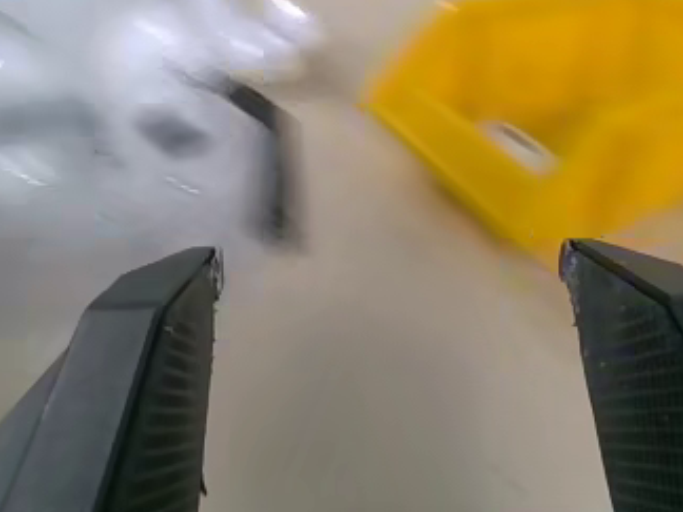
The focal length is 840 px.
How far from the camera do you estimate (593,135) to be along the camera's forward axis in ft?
1.07

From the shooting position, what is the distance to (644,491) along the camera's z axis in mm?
80

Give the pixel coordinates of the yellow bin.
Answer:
(597, 110)

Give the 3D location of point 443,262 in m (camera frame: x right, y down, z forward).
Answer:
(0.042, 0.002, 0.343)

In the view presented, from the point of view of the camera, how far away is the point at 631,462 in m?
0.08

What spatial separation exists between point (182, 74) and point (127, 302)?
71mm

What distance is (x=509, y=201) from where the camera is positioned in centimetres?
34.6

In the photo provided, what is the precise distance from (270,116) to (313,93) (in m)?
0.29

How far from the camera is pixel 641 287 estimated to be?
0.08 metres

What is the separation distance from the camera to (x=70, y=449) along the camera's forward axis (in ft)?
0.21

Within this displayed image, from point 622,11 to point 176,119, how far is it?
1.260 ft

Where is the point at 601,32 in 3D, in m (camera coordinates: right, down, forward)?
(0.145, -0.125, 0.455)

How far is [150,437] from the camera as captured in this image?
6.9 cm

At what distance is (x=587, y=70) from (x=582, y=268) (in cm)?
39.5

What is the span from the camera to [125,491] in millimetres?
64
